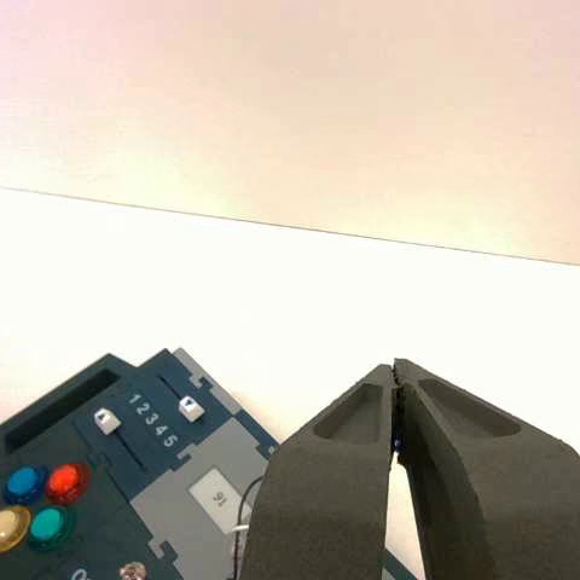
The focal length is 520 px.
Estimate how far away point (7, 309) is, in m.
0.66
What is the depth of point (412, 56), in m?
0.52
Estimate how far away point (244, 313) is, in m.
0.63
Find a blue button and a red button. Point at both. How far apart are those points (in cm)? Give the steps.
Blue button: pixel (23, 488), depth ≈ 39.8 cm
Red button: pixel (70, 477), depth ≈ 40.0 cm
Difference in the image plane ≈ 3.7 cm
Depth difference = 40.0 - 39.8 = 0.2 cm
Distance = sqrt(difference in the image plane^2 + depth difference^2) = sqrt(3.7^2 + 0.2^2) = 3.7 cm
